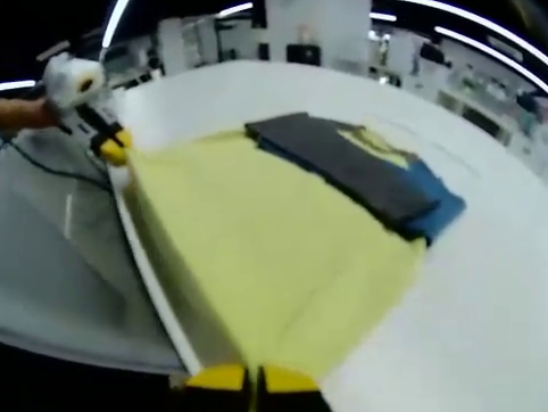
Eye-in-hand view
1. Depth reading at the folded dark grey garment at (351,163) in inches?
11.7 inches
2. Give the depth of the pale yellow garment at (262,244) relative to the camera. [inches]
7.4 inches
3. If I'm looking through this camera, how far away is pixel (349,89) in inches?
27.6 inches
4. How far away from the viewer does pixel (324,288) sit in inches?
6.3 inches
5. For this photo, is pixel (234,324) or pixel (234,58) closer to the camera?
Pixel (234,324)
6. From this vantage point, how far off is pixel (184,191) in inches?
8.7 inches
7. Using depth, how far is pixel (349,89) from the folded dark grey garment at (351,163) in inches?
21.5 inches
